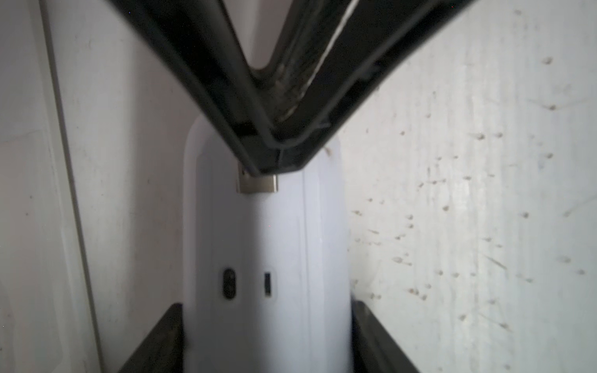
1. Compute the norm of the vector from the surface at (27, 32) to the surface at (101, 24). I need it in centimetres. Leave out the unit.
3.5
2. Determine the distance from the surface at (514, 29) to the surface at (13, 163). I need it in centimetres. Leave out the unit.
18.9
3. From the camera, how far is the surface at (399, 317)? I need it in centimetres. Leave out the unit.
9.2
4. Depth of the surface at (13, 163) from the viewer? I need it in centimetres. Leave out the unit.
10.1
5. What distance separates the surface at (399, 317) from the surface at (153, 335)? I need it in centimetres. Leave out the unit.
7.6
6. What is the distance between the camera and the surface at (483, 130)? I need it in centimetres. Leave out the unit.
8.3
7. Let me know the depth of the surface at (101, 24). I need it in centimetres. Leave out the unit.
9.3
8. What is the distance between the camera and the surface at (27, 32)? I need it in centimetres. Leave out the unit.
9.5
